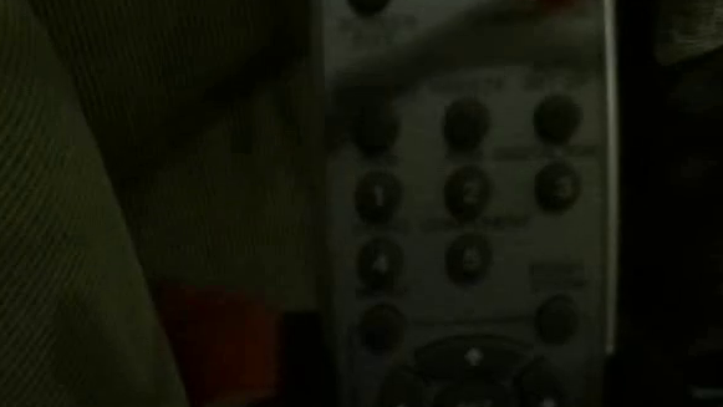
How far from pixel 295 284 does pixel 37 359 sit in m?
0.408

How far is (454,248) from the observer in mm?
142

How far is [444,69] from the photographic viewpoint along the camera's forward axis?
14.0cm

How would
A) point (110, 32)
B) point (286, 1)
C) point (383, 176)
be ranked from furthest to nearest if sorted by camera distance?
point (286, 1) > point (110, 32) > point (383, 176)

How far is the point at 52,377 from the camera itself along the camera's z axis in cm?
39.3

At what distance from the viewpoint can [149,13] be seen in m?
0.591

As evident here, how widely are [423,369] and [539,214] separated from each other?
0.098 feet

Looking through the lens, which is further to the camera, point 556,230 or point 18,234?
point 18,234

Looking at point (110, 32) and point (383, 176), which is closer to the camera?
point (383, 176)

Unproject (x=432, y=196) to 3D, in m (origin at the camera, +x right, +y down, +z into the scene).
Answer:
(0.011, -0.001, 0.142)

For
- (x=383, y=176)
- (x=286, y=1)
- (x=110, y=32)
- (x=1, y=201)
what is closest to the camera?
(x=383, y=176)

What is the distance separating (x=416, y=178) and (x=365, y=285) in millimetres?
18

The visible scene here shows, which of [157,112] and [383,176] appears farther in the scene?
[157,112]

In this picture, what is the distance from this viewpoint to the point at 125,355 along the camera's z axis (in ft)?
1.470

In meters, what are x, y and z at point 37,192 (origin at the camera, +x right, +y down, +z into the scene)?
(-0.146, -0.005, 0.402)

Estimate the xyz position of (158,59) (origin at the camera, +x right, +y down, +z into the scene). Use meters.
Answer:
(-0.136, -0.096, 0.608)

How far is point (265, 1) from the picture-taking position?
0.657 metres

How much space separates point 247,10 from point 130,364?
0.295 m

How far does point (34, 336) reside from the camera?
1.262 feet

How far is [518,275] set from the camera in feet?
0.473

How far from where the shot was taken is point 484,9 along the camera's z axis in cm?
14.0

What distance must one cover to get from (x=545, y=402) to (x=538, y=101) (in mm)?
47
